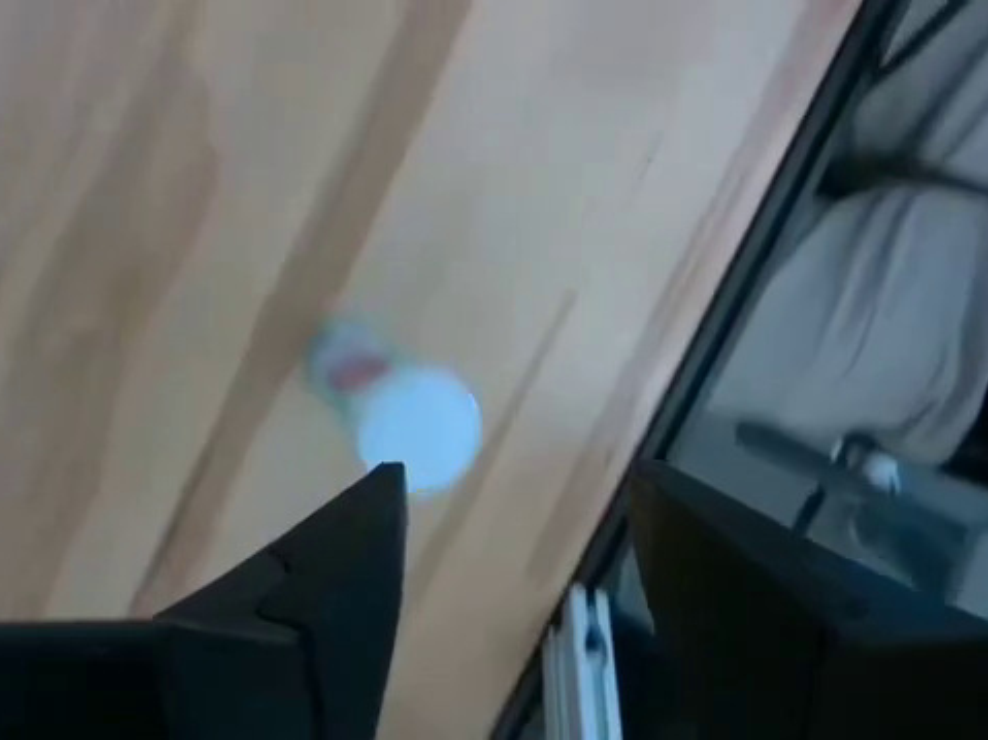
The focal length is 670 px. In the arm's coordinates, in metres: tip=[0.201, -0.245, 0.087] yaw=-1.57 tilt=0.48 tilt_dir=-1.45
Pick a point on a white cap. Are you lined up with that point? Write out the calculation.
White cap: pixel (419, 413)
Spot straight below the gripper: (431, 426)
Gap right in the picture ≈ -0.002 m
Gap up in the picture ≈ 0.003 m
Picture right, in the arm's axes = (cos(yaw), sin(yaw)) = (cos(-1.57), sin(-1.57)) = (0.001, -1.000)
Picture up, in the arm's axes = (-sin(yaw), cos(yaw)) = (1.000, 0.001)
Move = gap right × picture right + gap up × picture up = -0.002 × (0.001, -1.000) + 0.003 × (1.000, 0.001) = (0.003, 0.002) m
Goal = tip + move = (0.201, -0.245) + (0.003, 0.002) = (0.204, -0.243) m
Length of the move = √(0.003² + 0.002²) = 0.004 m
Lined up (within 0.02 m)? 0.004 < 0.02, so yes
